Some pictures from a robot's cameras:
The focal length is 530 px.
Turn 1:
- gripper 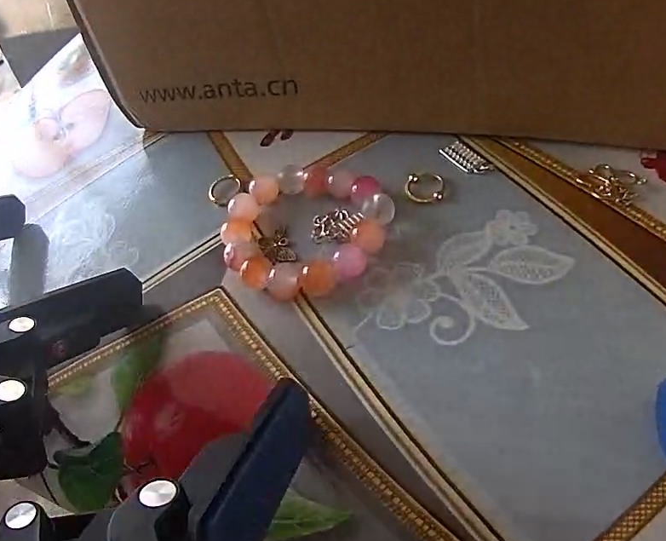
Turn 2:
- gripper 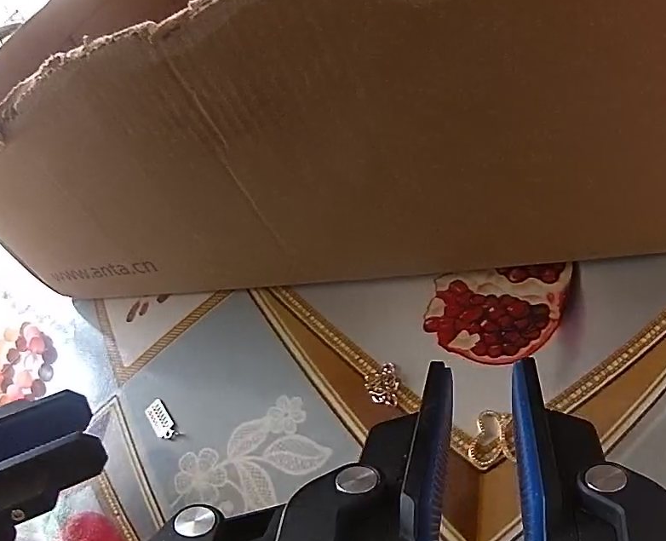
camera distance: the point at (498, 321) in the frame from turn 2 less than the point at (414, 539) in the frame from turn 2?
No.
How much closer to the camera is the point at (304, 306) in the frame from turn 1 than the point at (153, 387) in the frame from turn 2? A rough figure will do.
6 centimeters.
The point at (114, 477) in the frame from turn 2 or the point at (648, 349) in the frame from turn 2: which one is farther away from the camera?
The point at (114, 477) in the frame from turn 2.
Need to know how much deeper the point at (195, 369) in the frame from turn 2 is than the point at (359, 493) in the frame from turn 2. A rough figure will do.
12 centimeters.
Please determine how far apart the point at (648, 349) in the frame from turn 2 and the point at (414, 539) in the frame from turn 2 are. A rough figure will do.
10 centimeters.
